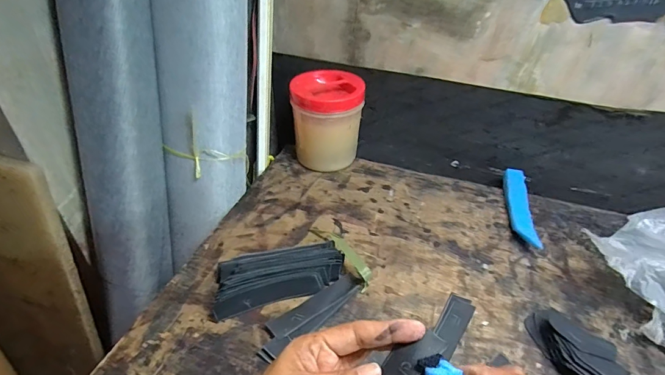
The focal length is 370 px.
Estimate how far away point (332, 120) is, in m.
0.608
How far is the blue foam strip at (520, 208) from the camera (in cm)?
58.4
